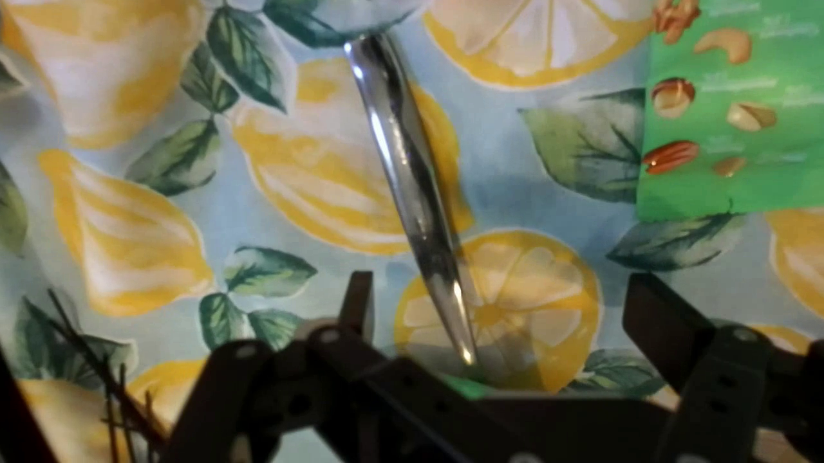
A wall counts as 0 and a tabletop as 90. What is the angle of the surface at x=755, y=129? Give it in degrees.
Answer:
73°
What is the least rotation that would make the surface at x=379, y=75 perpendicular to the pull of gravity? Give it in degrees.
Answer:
5°
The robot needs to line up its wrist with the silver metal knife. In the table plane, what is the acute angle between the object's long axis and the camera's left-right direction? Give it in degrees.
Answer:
72°
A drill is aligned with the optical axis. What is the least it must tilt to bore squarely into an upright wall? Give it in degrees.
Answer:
67°
